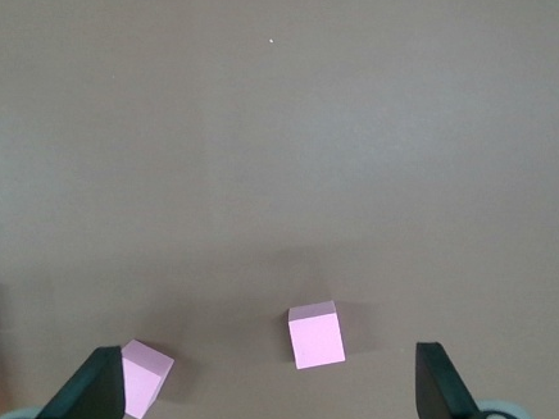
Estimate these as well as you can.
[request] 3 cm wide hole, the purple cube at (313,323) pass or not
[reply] no
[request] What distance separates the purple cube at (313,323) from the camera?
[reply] Depth: 0.61 m.
